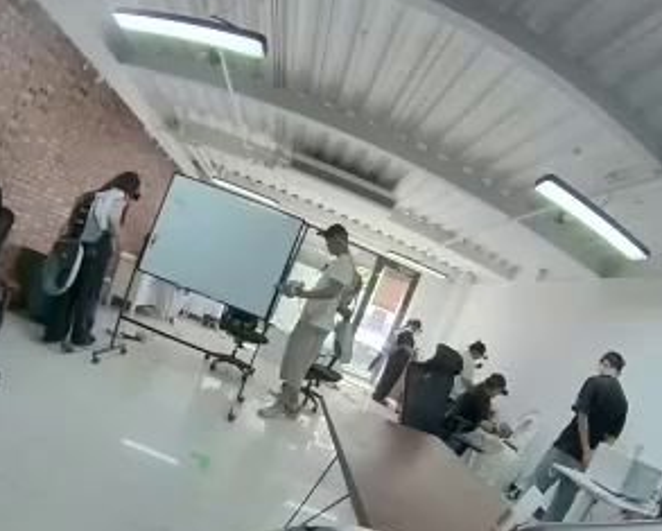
- camera to the spot at (321, 73) distance pls
Tell me briefly.
- Depth: 3.02m.
- quick check: the spot at (294, 175) or the spot at (279, 507) closer to cam? Tell me briefly.
- The spot at (279, 507), I think.
- What's the distance between the spot at (570, 358) and the spot at (294, 175)? Tell me briefly.
- Somewhere around 4.30m.
- Could you estimate how far the spot at (570, 358) is from the camera? Answer in a sentence.
- That's 3.63m.
- Estimate the distance between the camera and the spot at (613, 215). Answer in a sentence.
- Its depth is about 2.94m.
